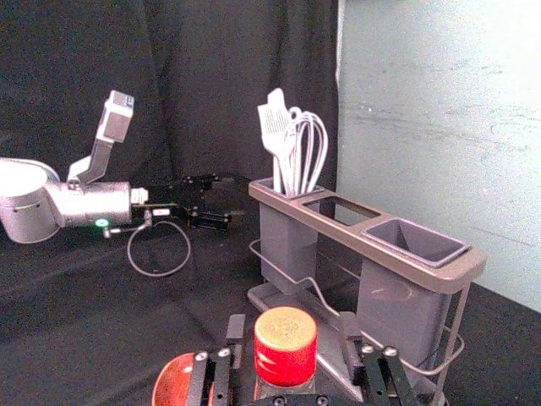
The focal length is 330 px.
Prompt: Which of these is closer to the viewer: the spot at pixel (256, 89) or the spot at pixel (275, 325)?
Response: The spot at pixel (275, 325).

Prompt: What's the spatial distance between the spot at pixel (449, 347) and the spot at pixel (275, 325)?
Response: Around 16 cm.

Prompt: What is the distance between the camera and the spot at pixel (455, 307)?
Response: Around 43 cm.

Prompt: Can you tell if the spot at pixel (338, 297) is more than 64 cm away from the camera? Write 1 for yes and 0 for no.
Response: 0

Prompt: Let me check the distance from the spot at pixel (338, 297) to the spot at pixel (455, 307).
Response: Around 15 cm.

